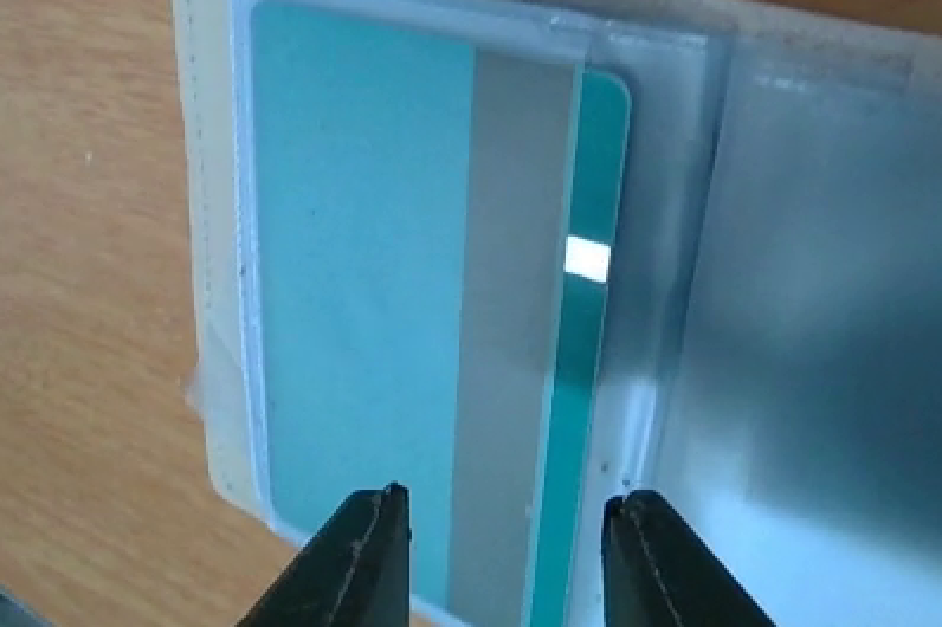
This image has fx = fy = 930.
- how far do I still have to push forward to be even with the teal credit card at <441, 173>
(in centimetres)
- about 3.4 cm
